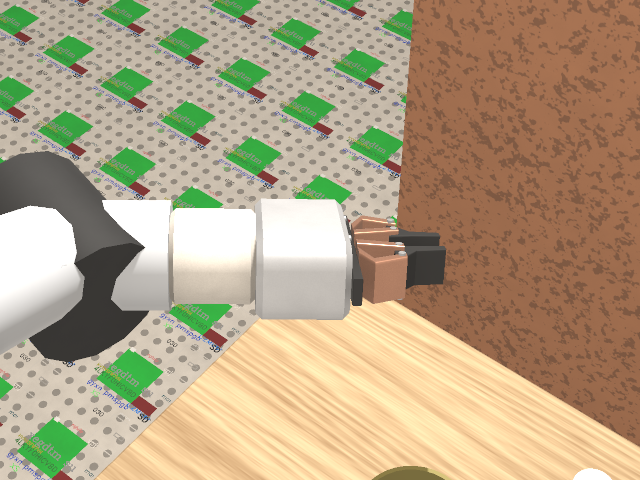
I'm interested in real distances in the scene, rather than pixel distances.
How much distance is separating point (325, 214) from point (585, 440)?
0.350 meters

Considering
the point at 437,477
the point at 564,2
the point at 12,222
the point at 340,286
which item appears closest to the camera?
the point at 12,222

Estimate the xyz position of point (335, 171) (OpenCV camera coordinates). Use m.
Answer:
(0.034, -0.151, 2.449)

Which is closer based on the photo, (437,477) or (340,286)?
(340,286)

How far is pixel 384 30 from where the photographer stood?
2.774m

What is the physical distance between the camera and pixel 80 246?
2.103 feet

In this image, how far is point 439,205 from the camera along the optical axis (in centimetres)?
112.4

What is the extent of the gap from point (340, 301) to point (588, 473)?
0.252 m

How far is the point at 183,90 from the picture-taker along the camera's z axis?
8.615ft

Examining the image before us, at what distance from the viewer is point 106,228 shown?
0.658 metres

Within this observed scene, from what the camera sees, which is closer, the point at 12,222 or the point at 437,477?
the point at 12,222

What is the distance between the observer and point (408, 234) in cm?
71.8

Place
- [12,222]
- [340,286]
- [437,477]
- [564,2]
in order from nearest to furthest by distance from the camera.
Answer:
1. [12,222]
2. [340,286]
3. [437,477]
4. [564,2]

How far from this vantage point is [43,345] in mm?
660

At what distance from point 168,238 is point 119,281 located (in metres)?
0.039

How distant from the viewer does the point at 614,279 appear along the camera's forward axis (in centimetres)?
102.6

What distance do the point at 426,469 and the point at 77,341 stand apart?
27.0cm

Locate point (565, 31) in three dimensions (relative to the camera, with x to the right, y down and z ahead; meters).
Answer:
(0.195, -0.166, 0.886)

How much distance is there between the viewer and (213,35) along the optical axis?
2761 mm

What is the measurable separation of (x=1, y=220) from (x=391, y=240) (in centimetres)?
24.5

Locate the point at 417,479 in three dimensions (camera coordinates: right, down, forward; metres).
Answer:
(0.070, 0.172, 0.801)

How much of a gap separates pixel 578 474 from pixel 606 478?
0.020 meters
